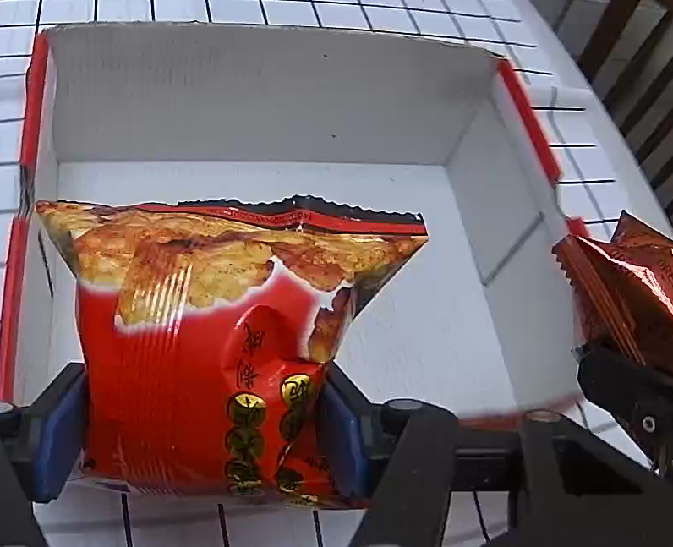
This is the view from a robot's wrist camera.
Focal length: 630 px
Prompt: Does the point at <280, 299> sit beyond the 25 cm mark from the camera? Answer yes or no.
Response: no

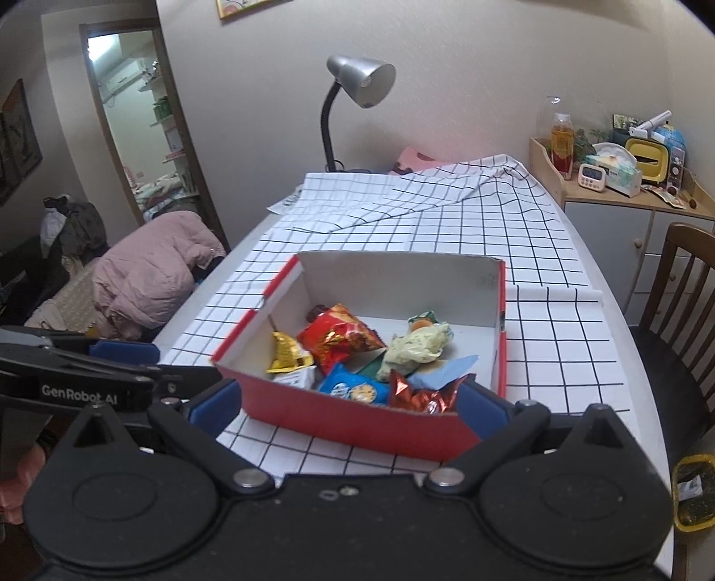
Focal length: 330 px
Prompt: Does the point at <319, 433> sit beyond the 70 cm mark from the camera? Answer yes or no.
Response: no

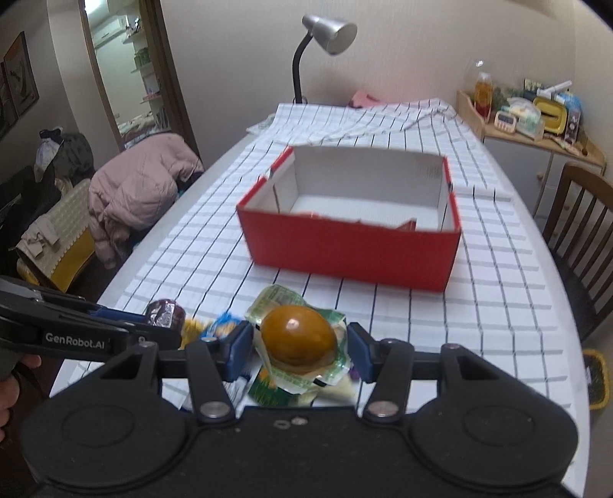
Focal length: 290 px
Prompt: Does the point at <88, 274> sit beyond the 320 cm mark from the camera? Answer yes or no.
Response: no

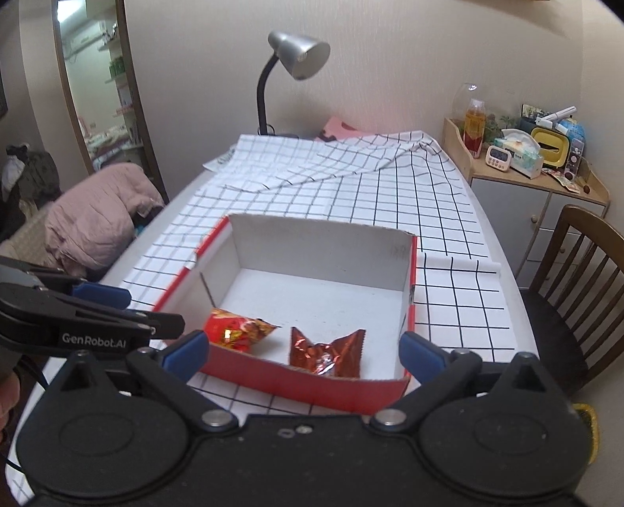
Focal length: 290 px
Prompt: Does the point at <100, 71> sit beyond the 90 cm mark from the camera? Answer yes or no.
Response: yes

